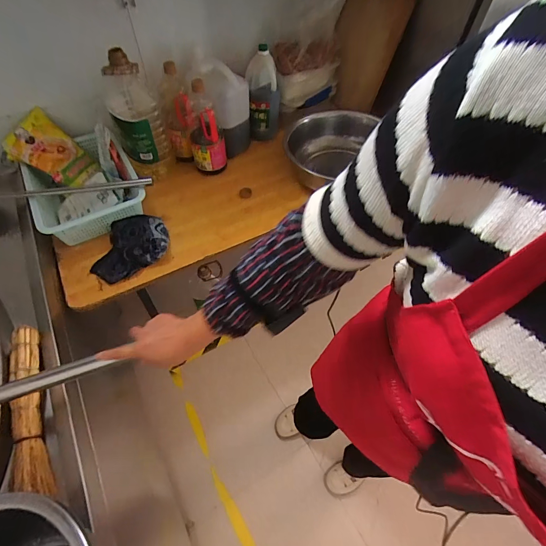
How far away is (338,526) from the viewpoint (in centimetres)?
113.9

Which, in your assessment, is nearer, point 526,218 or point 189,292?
point 526,218

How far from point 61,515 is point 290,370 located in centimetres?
107.0

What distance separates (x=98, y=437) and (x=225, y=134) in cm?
112.5

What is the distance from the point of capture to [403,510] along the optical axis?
1.117m

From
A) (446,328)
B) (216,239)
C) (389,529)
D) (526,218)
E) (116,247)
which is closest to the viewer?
(526,218)

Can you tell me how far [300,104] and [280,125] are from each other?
0.106 meters

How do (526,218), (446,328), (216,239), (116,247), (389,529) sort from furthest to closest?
(389,529)
(216,239)
(116,247)
(446,328)
(526,218)

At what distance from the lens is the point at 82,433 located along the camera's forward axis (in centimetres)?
62.4

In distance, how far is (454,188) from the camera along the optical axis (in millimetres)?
199

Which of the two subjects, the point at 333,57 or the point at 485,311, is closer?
the point at 485,311

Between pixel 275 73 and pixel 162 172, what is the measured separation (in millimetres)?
495

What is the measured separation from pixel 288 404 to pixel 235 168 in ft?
3.190

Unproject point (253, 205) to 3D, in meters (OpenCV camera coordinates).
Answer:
(-0.062, -0.215, 1.018)

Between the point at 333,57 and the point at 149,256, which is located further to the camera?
the point at 333,57

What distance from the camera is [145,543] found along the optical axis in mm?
1007

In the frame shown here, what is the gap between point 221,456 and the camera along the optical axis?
4.070 feet

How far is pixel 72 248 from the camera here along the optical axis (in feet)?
2.904

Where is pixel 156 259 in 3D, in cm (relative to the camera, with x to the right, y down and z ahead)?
(-31.3, -3.8, 85.9)

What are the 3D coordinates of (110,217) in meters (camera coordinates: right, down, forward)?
(-0.442, -0.151, 0.869)

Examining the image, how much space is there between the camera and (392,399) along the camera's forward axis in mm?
401

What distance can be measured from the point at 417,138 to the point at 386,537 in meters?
1.378

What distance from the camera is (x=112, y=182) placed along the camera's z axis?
0.882 meters
